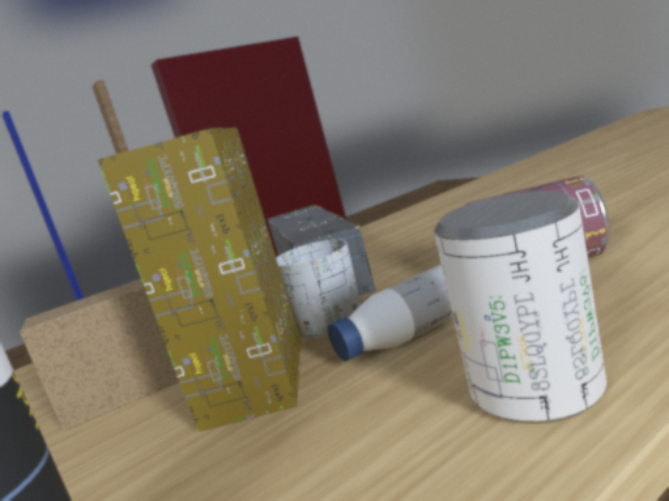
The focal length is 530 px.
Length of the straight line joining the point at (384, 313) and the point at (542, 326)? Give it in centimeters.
14.6
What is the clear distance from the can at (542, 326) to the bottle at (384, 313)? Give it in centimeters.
6.9
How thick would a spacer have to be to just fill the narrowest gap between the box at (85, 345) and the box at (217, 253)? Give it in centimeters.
0.4
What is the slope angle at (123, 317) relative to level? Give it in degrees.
90
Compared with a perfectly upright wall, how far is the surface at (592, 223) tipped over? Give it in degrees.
4
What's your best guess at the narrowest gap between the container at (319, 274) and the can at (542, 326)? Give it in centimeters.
15.1
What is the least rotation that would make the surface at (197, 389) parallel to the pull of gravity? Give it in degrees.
0
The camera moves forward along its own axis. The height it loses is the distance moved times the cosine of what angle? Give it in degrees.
77
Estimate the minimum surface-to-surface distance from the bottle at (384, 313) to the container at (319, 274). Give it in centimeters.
4.0
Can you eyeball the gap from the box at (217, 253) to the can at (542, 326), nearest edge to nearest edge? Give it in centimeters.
11.7
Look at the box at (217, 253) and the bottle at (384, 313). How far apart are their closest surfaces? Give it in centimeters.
2.9
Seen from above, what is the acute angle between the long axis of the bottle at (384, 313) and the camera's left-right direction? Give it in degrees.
28
